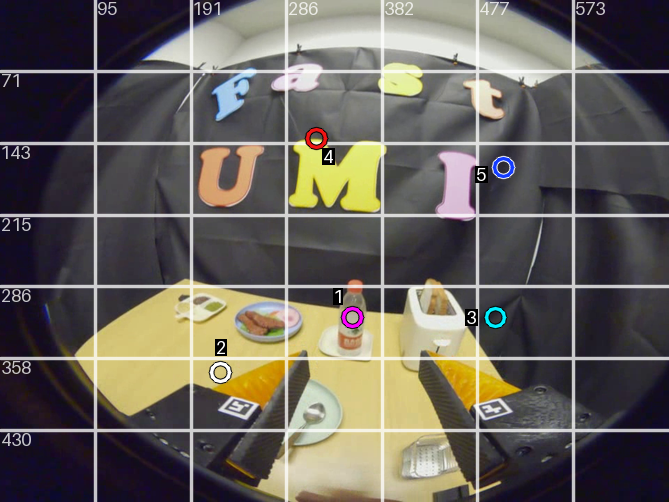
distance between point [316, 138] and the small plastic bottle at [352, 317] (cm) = 75.7
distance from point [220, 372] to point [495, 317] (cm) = 101.9
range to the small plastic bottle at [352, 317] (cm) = 45.7
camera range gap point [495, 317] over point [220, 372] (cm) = 34.4
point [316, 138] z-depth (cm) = 78.5
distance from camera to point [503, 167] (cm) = 65.9
